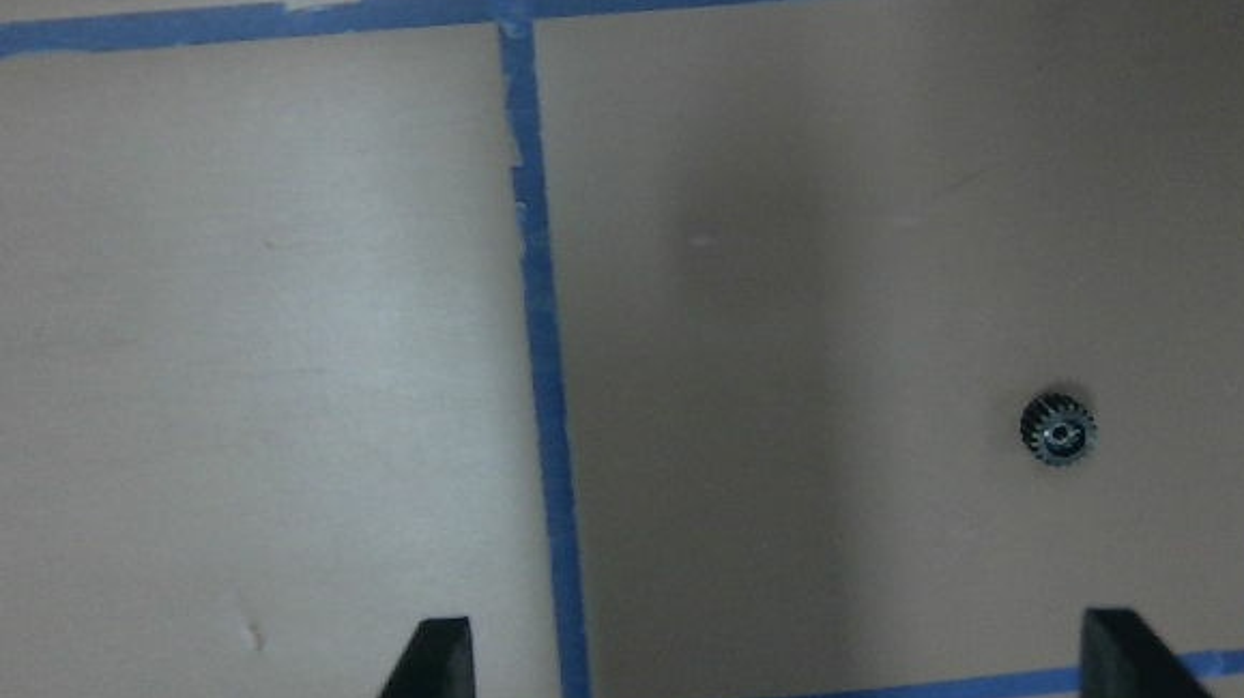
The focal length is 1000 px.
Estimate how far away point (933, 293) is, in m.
0.312
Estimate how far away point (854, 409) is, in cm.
32.0
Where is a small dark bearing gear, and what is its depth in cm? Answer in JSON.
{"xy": [1058, 424], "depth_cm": 31.7}
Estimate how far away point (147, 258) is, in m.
0.299
